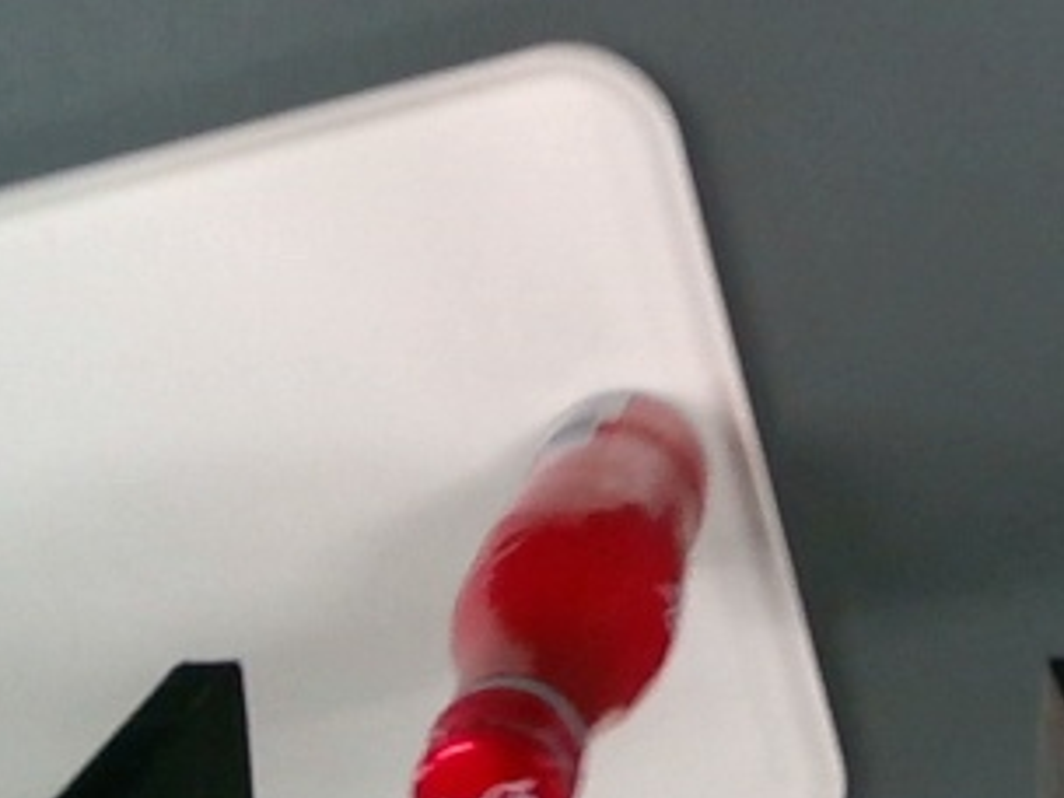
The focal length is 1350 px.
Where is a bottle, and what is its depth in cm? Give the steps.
Position in the image: (565, 621)
Opposite edges: (462, 584), (653, 680)
Span in pixels = √((653 − 462)² + (680 − 584)²) = 214 px
Physical span ≈ 4.2 cm
Depth = focal length × physical span ÷ span in pixels = 1350 × 4.2 ÷ 214 = 26.5 cm
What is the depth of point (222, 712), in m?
0.134
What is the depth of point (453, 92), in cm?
33.8
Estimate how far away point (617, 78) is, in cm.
33.8
